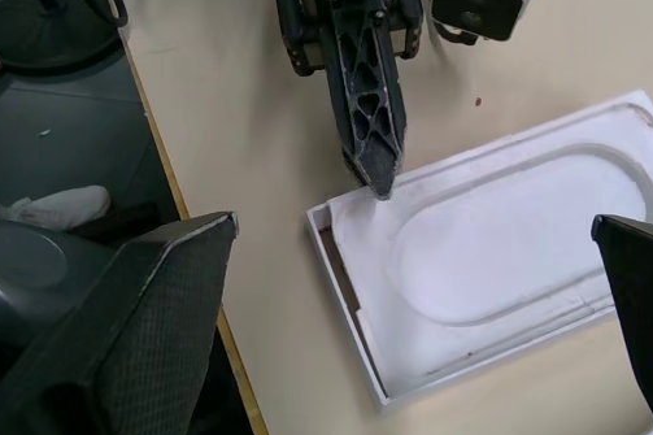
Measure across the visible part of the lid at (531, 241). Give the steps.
True span ≈ 9.6 cm
Edges: (493, 143), (565, 328)
Span in the image = √((565 − 493)² + (328 − 143)²) = 199 px
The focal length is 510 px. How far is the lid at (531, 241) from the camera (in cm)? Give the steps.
Distance = focal length × true span ÷ span in the image = 510 × 9.6 ÷ 199 = 24.6 cm
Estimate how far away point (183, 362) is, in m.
0.073
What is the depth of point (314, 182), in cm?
27.0
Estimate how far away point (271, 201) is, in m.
0.266
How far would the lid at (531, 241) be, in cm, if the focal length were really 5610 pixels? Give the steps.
Distance = focal length × true span ÷ span in the image = 5610 × 9.6 ÷ 199 = 270.6 cm
